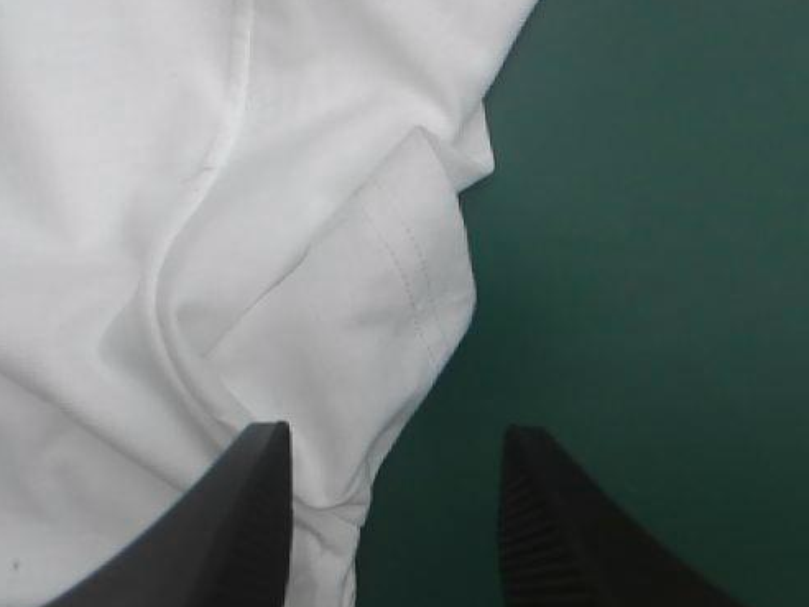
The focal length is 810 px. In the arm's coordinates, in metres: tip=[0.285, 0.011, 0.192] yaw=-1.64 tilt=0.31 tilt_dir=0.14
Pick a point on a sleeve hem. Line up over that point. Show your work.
Sleeve hem: pixel (390, 268)
Going straight down, the gripper lands at: (413, 371)
Offset right in the picture ~ -0.006 m
Offset up in the picture ~ 0.028 m
Picture right, in the arm's axes = (cos(yaw), sin(yaw)) = (cos(-1.64), sin(-1.64)) = (-0.069, -0.998)
Picture up, in the arm's axes = (-sin(yaw), cos(yaw)) = (0.998, -0.069)
Move = offset right * picture right + offset up * picture up = -0.006 * (-0.069, -0.998) + 0.028 * (0.998, -0.069) = (0.028, 0.004) m
New position = tip + move = (0.285, 0.011) + (0.028, 0.004) = (0.313, 0.015) m
Distance to move = sqrt(0.028**2 + 0.004**2) = 0.028 m
Lined up before moving (within 0.02 m)? 0.028 >= 0.02, so no
